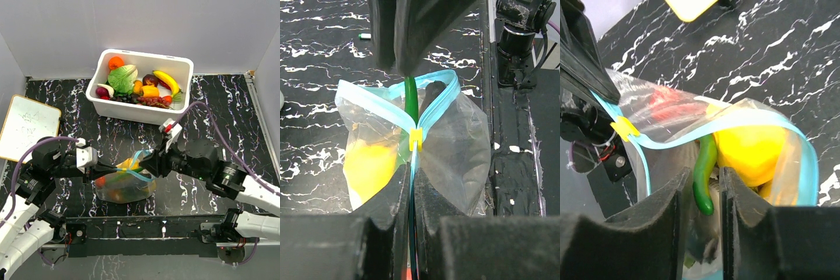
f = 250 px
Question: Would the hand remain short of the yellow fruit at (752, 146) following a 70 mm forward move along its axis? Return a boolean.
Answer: False

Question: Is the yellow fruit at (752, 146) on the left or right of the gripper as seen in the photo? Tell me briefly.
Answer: Should be right.

